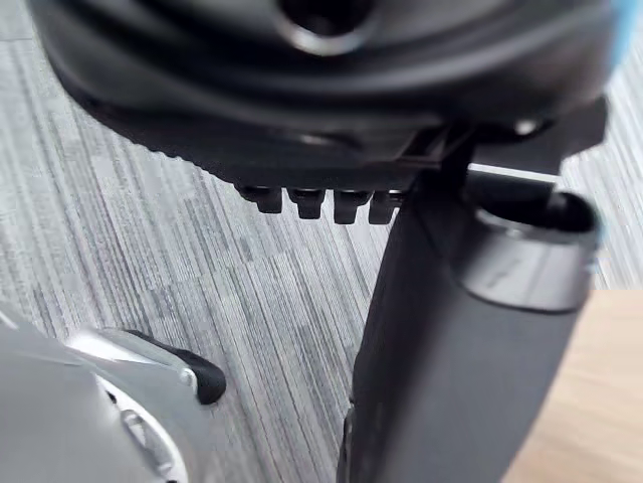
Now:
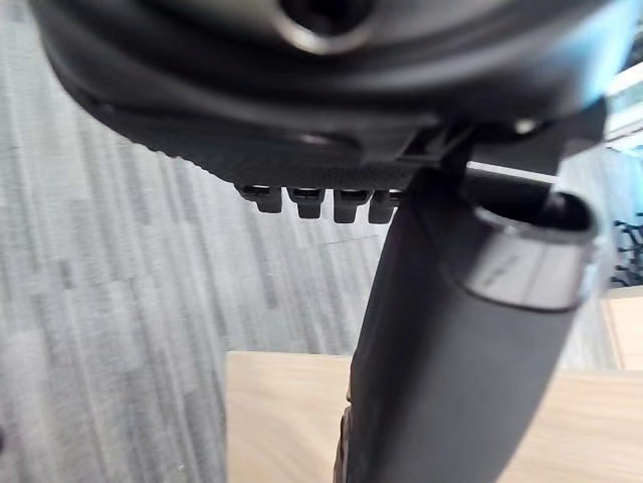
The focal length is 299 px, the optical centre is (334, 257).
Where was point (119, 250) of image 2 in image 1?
[283, 228]
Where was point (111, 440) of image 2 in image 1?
[299, 386]
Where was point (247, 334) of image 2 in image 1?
hidden
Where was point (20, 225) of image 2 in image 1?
[214, 214]
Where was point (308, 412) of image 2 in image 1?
hidden
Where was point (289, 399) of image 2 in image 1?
hidden
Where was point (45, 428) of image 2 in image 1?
[252, 375]
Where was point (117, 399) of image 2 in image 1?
[299, 353]
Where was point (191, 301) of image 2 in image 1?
[341, 269]
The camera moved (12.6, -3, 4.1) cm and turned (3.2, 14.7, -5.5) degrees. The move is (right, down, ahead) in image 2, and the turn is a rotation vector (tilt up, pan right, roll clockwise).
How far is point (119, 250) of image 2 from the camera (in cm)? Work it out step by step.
Match in image 1: (283, 228)
Lens distortion: small
Without the rotation = (283, 228) rotated by (-3.2, -14.7, 5.5) degrees = (202, 234)
Parallax in x = 202 - 119 = 83 px
Pixels from centre = 202 - 334 = -132 px
Depth = (focal length * move right - pixels from centre * move ahead) / parallax = (299 * 12.6 - (-132) * 4.1) / 83 = (3767.4 - (-541.2)) / 83 = 4308.6 / 83 = 51.9 cm
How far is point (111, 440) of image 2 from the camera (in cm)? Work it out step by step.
Match in image 1: (299, 386)
Lens distortion: small
Without the rotation = (299, 386) rotated by (-3.2, -14.7, 5.5) degrees = (200, 409)
Parallax in x = 200 - 111 = 89 px
Pixels from centre = 200 - 334 = -134 px
Depth = (focal length * move right - pixels from centre * move ahead) / parallax = (299 * 12.6 - (-134) * 4.1) / 89 = (3767.4 - (-549.4)) / 89 = 4316.8 / 89 = 48.5 cm
